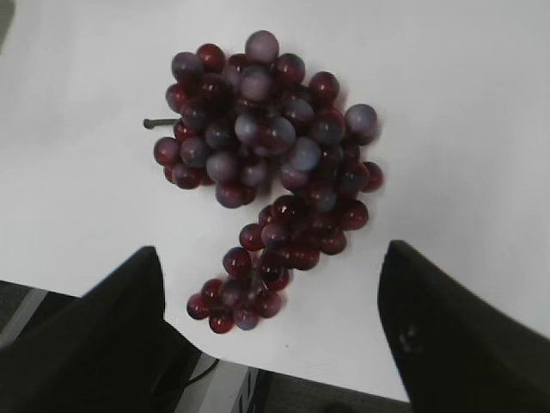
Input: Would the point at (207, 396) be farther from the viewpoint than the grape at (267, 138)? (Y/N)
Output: Y
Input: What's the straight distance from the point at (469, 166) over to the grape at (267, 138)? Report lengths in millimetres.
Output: 139 mm
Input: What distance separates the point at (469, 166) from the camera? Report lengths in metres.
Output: 0.270 m
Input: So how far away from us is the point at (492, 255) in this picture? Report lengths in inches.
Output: 11.0 in
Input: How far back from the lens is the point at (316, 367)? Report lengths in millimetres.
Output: 307 mm
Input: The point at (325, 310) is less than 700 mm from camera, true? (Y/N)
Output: Y
